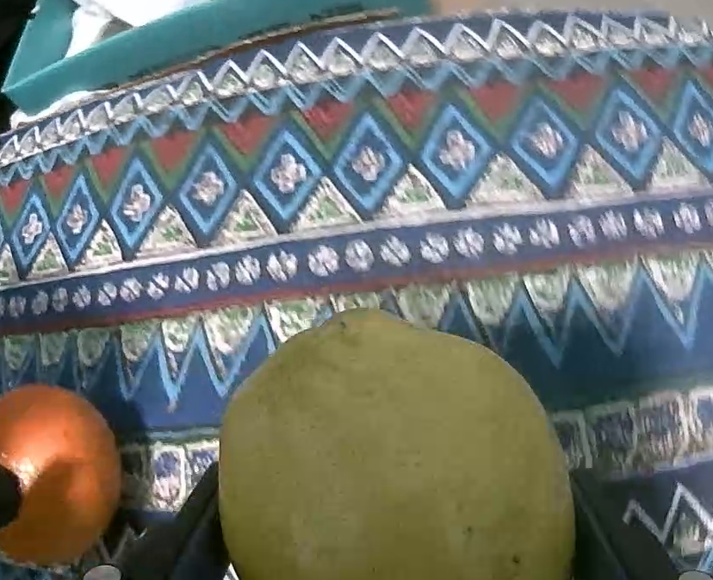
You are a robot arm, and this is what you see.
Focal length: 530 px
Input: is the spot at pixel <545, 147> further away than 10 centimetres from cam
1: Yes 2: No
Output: 1: Yes
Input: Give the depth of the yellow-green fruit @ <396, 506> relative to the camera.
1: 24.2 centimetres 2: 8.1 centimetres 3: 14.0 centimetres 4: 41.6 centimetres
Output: 2: 8.1 centimetres
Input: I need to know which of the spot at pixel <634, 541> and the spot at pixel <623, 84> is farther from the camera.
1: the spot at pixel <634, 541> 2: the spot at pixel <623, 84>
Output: 2: the spot at pixel <623, 84>
